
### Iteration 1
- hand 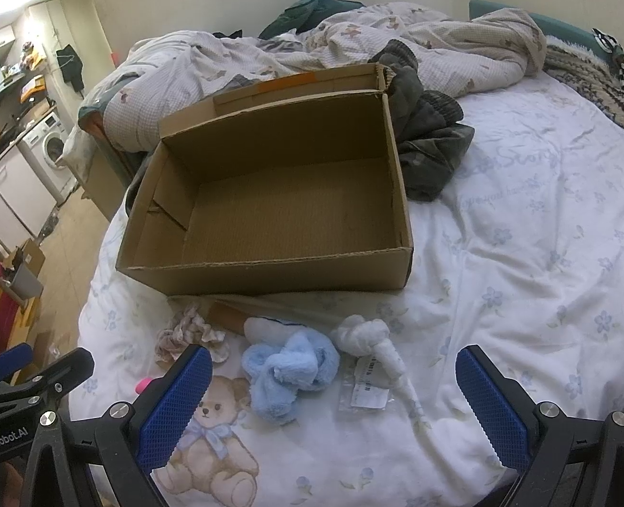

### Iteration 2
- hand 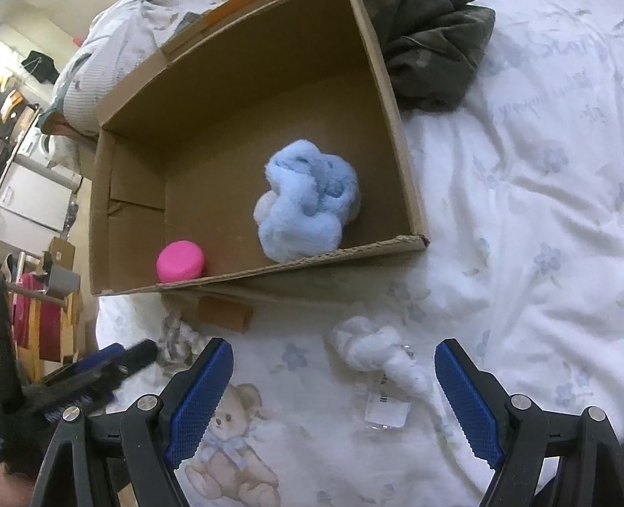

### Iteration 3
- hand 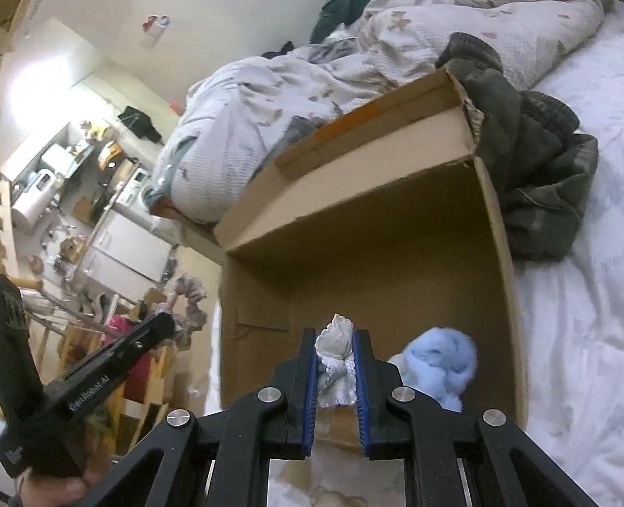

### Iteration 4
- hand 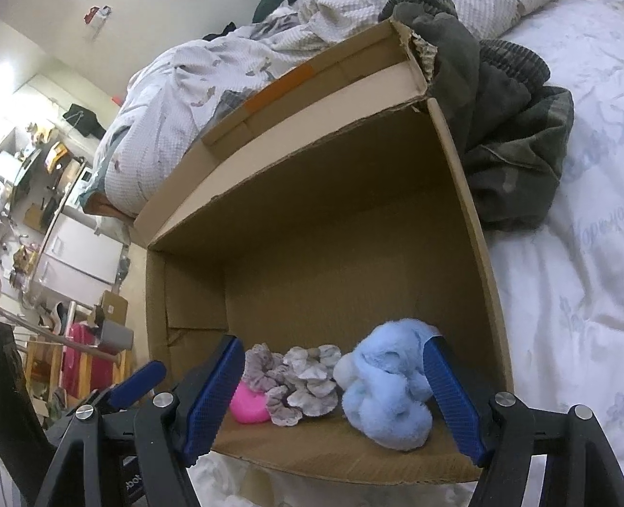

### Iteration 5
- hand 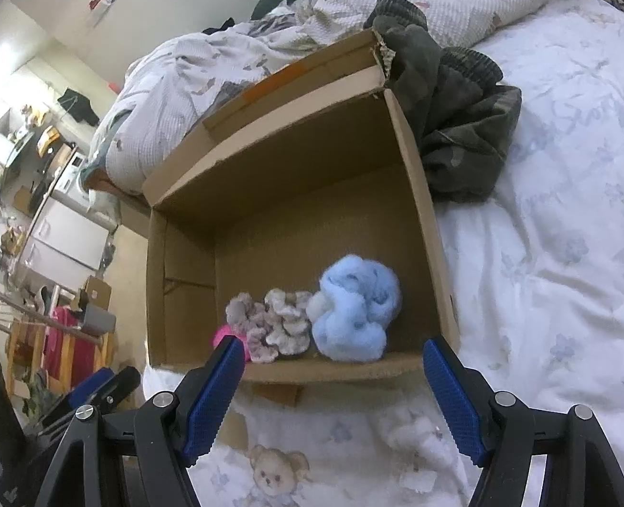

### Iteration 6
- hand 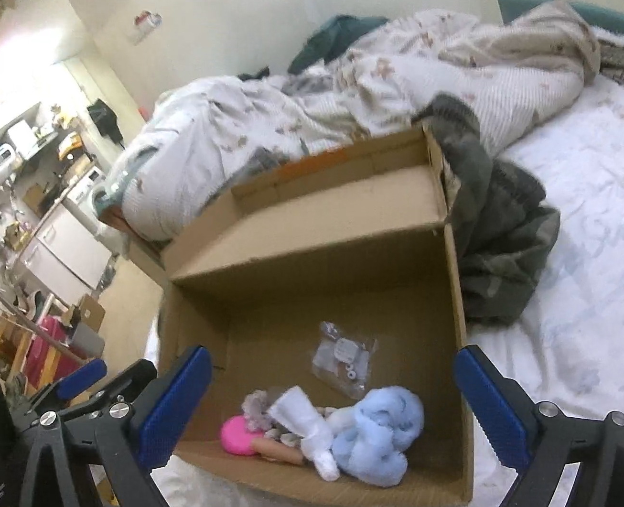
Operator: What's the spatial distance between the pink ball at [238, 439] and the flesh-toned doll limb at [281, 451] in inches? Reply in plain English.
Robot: ~2.0in
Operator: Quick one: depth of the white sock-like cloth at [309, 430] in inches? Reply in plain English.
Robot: Roughly 8.1in.
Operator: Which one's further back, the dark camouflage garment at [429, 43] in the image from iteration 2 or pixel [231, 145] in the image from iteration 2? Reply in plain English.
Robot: Looks like pixel [231, 145] in the image from iteration 2.
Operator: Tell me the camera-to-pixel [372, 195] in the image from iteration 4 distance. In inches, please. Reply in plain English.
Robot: It's about 8.8in away.
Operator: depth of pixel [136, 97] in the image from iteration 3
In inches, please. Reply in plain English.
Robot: It's roughly 109.4in from the lens.
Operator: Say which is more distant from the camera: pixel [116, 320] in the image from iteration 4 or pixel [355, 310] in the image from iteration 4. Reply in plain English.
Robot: My answer is pixel [116, 320] in the image from iteration 4.
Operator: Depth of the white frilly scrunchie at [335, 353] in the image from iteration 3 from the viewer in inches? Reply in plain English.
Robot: Maybe 4.7in.
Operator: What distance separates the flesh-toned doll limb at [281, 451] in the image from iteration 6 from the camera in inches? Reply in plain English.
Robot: I'd estimate 8.7in.
